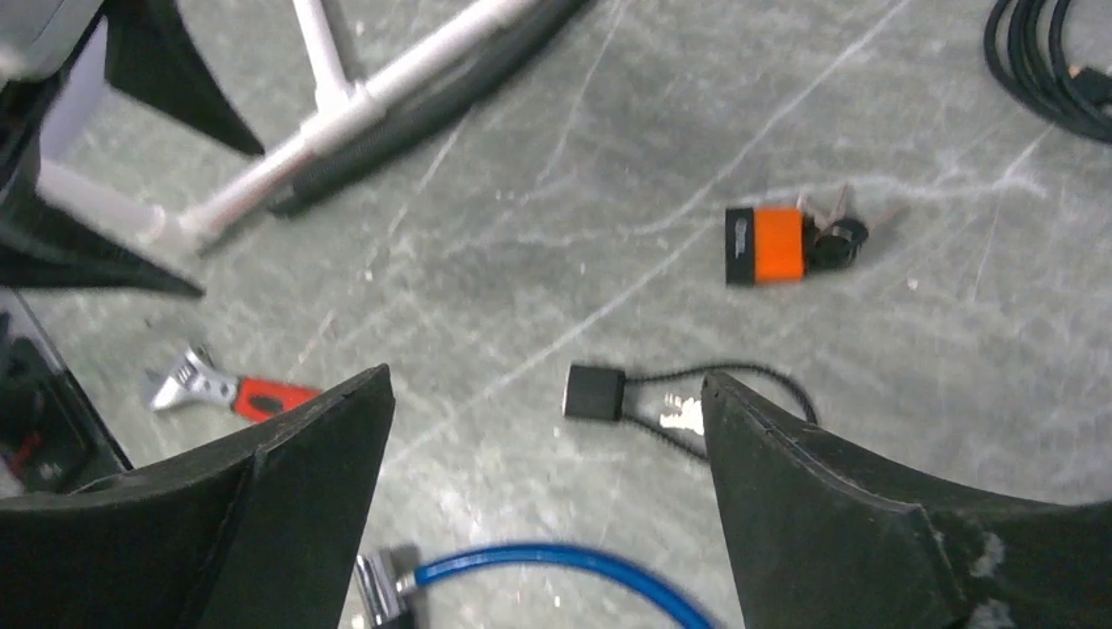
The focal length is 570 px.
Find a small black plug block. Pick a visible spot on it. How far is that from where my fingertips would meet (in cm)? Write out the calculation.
Where the fingertips would meet: pixel (544, 383), depth ≈ 14.9 cm
Small black plug block: pixel (592, 393), depth ≈ 33.4 cm
Forward = object depth - fingertip depth = 33.4 - 14.9 = 18.5 cm
Right of the fingertips ≈ 2.1 cm
Down from the fingertips ≈ 2.9 cm
Distance = √(forward² + right² + down²) = √(18.5² + 2.1² + 2.9²) = 18.8 cm
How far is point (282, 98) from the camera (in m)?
0.548
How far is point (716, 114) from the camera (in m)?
0.376
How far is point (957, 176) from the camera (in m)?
0.312
